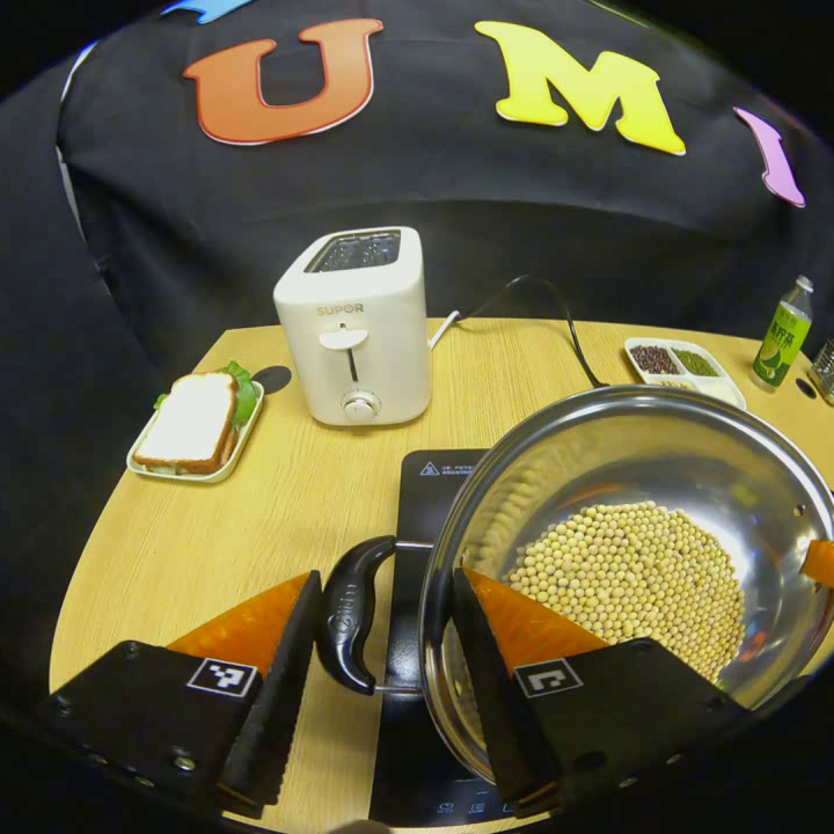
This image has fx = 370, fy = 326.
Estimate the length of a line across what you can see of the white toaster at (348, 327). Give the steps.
Physical span ≈ 10.6 cm
Opposite edges: (285, 332), (425, 322)
Span in pixels = √((425 - 285)² + (332 - 322)²) = 140 px
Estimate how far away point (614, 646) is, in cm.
6.9
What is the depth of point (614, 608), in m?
0.158
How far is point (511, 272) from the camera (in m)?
0.493
